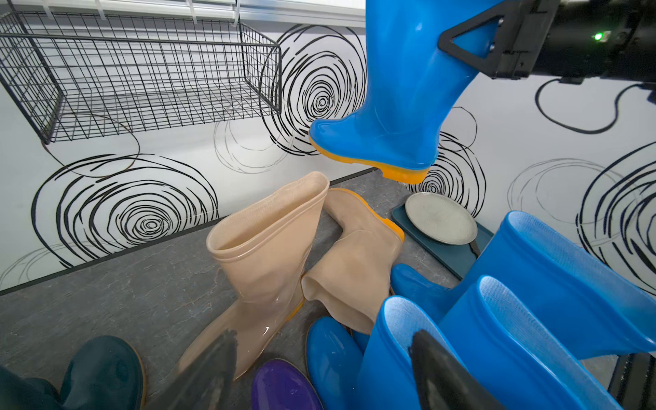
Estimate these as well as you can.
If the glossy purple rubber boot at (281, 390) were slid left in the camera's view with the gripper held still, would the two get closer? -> No.
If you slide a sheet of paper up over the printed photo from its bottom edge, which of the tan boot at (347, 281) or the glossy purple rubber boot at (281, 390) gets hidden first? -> The glossy purple rubber boot.
